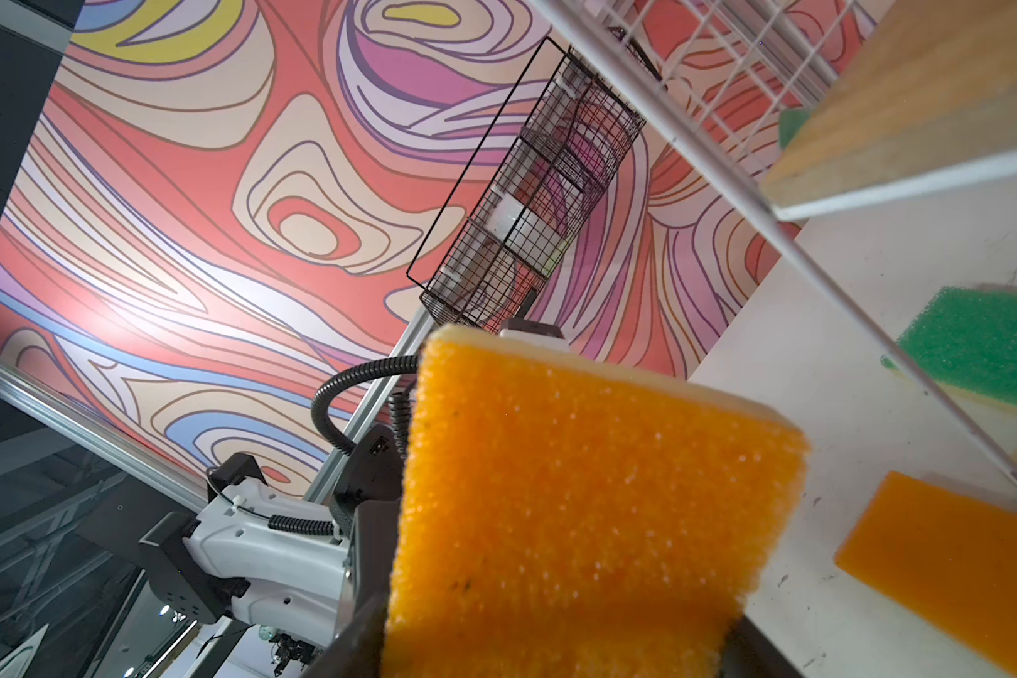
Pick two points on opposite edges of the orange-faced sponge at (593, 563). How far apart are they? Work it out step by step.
Real size ≈ 6.4 cm
Opposite edges: (399, 537), (755, 586)
Apparent size = sqrt((755 - 399)^2 + (586 - 537)^2) = 359 px
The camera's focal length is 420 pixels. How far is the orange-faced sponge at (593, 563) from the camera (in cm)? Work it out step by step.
Depth = focal length * real size / apparent size = 420 * 6.4 / 359 = 7.5 cm
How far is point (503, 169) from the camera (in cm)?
58.7
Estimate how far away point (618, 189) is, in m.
0.630
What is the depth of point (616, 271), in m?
0.656
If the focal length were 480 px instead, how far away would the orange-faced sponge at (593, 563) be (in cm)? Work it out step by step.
Depth = focal length * real size / apparent size = 480 * 6.4 / 359 = 8.6 cm
